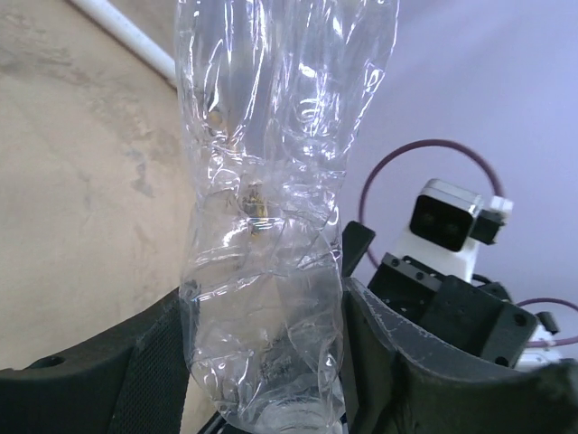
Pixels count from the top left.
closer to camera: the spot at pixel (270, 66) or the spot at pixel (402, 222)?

spot at pixel (270, 66)

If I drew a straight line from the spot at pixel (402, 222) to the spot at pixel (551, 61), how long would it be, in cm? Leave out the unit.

36.6

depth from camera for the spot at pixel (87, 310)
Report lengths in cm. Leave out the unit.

30.2

